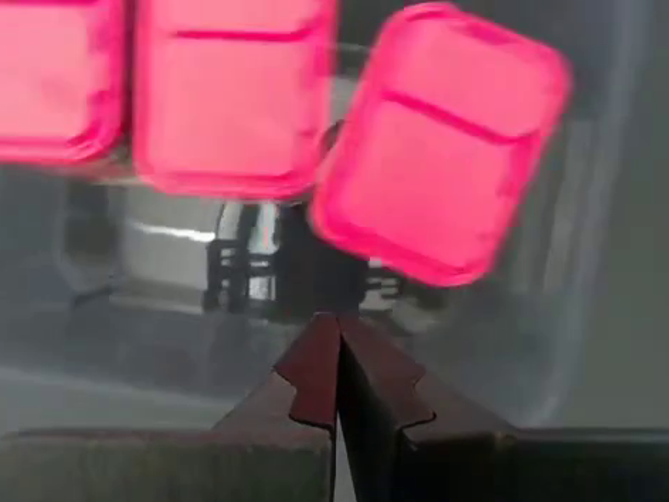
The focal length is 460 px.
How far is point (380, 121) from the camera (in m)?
0.114
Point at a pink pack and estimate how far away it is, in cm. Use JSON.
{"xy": [30, 57], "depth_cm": 11.4}
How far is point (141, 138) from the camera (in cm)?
11.7
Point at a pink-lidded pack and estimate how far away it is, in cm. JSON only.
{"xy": [427, 170], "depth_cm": 11.4}
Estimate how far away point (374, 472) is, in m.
0.072
